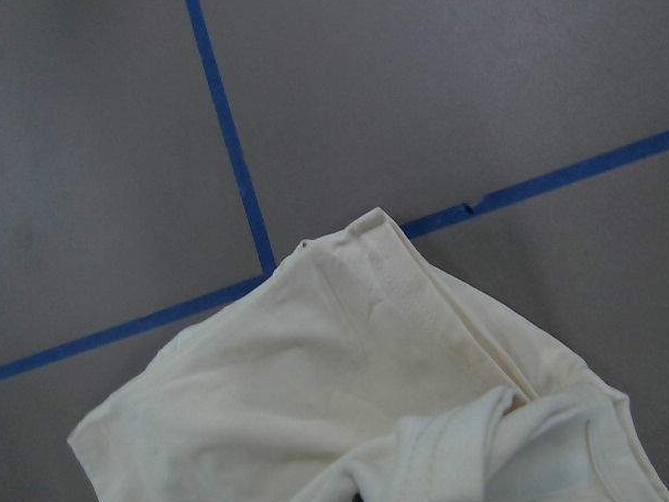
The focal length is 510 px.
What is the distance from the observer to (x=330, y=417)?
0.291 meters

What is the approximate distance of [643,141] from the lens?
0.270 meters

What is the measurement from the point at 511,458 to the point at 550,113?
18.7 cm

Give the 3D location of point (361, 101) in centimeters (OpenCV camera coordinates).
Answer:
(1.7, -9.3, 31.7)

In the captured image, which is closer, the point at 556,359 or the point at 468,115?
the point at 556,359

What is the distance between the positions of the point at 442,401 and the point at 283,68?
0.752 ft

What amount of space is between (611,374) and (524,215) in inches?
3.71

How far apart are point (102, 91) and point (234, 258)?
0.544 feet

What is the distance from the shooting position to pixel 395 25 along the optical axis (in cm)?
31.6

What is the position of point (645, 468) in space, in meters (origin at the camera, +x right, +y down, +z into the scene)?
(0.132, 0.092, 0.213)

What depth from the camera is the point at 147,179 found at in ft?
1.159

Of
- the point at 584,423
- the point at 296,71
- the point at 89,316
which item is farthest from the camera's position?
the point at 89,316

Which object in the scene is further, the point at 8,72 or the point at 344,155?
the point at 8,72

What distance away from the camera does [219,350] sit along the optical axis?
301 millimetres

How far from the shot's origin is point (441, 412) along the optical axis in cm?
27.6

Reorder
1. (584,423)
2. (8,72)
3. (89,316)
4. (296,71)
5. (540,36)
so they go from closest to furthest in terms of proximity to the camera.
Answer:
1. (584,423)
2. (540,36)
3. (296,71)
4. (89,316)
5. (8,72)

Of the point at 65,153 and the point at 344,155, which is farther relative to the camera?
the point at 65,153

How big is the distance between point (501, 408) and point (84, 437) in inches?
10.35

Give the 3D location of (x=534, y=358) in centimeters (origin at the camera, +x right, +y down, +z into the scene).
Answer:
(10.5, 5.6, 26.6)

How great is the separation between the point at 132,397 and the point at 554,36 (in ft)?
1.075

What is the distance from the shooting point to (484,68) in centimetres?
29.8

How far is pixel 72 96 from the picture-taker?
0.381m

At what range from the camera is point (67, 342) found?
0.357m
